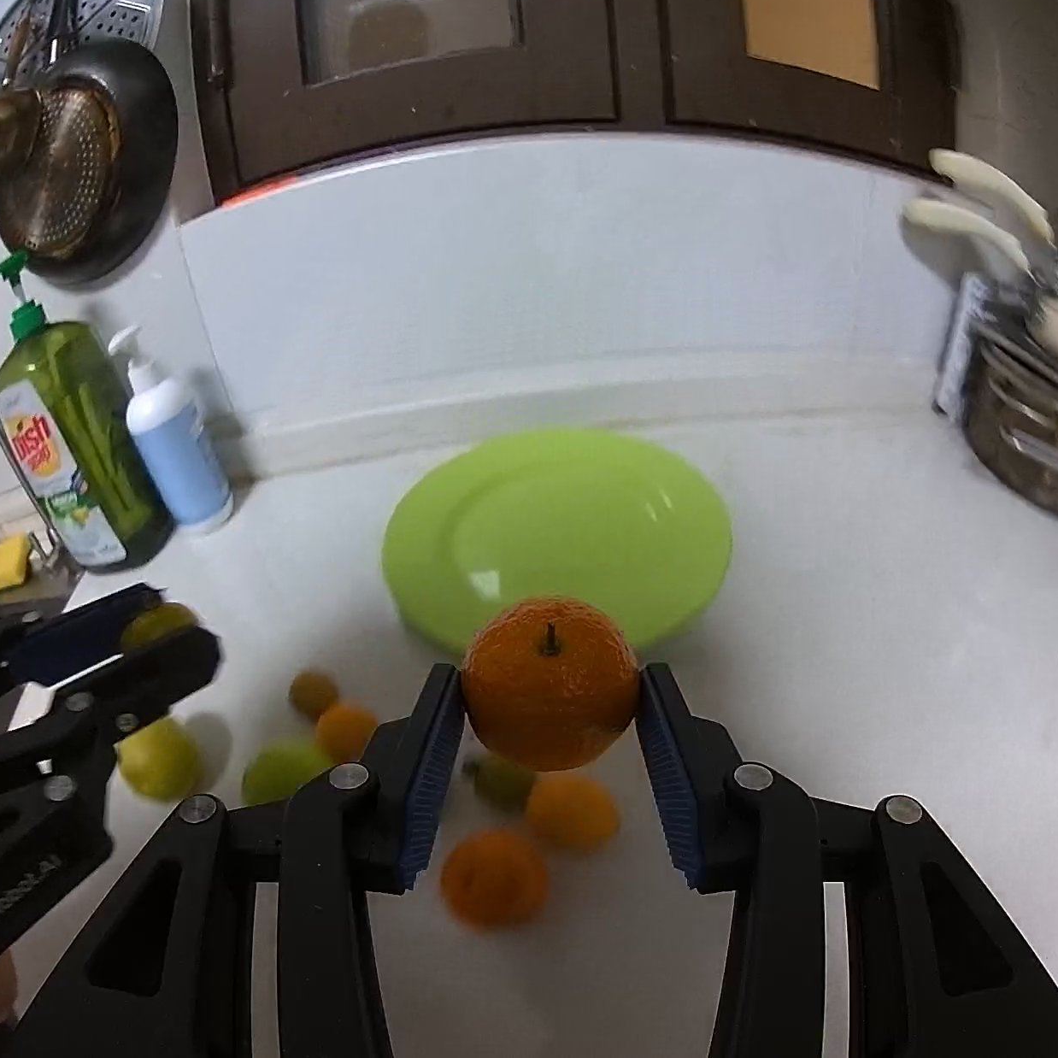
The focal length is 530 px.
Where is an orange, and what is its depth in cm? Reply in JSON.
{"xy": [549, 673], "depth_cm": 10.5}
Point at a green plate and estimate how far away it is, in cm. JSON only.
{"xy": [606, 520], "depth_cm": 35.8}
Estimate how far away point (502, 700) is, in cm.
10.5
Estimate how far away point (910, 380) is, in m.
0.448
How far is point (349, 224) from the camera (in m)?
0.331
